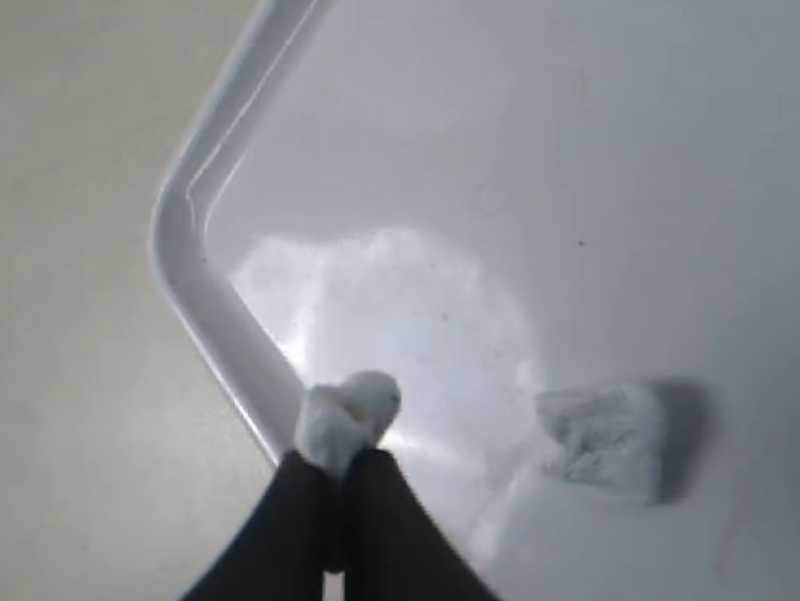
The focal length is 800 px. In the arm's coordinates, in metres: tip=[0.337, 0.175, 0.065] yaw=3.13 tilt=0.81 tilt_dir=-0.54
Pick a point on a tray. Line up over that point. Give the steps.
Tray: pixel (486, 170)
Going straight down, the gripper lands at: (572, 444)
Offset right in the picture: about -0.026 m
Offset up in the picture: about 0.065 m
Picture right, in the arm's axes = (cos(yaw), sin(yaw)) = (cos(3.13), sin(3.13)) = (-1.000, 0.012)
Picture up, in the arm's axes = (-sin(yaw), cos(yaw)) = (-0.012, -1.000)
Move = offset right * picture right + offset up * picture up = -0.026 * (-1.000, 0.012) + 0.065 * (-0.012, -1.000) = (0.025, -0.065) m
New position = tip + move = (0.337, 0.175) + (0.025, -0.065) = (0.362, 0.110) m
Distance to move = sqrt(0.025^2 + (-0.065)^2) = 0.070 m
Lined up before moving (within 0.02 m)? 0.070 >= 0.02, so no
